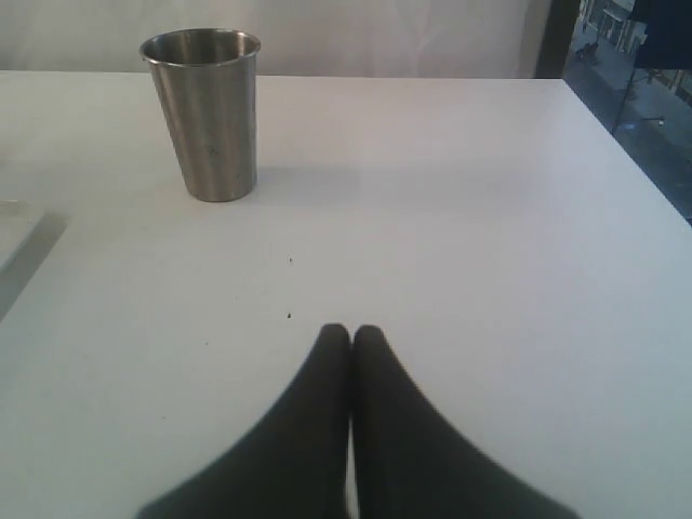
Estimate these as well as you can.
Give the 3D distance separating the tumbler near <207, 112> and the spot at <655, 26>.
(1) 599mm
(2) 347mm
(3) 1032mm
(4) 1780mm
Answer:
(4) 1780mm
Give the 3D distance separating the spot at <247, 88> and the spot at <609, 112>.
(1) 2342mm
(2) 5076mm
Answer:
(1) 2342mm
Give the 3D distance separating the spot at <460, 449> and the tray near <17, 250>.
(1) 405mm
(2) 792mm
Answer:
(1) 405mm
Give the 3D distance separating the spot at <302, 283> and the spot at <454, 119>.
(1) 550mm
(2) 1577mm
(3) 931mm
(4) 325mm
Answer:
(4) 325mm
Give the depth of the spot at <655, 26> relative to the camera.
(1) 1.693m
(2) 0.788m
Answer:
(1) 1.693m
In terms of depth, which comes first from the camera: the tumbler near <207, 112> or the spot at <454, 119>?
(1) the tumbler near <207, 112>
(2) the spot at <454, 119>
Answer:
(1) the tumbler near <207, 112>
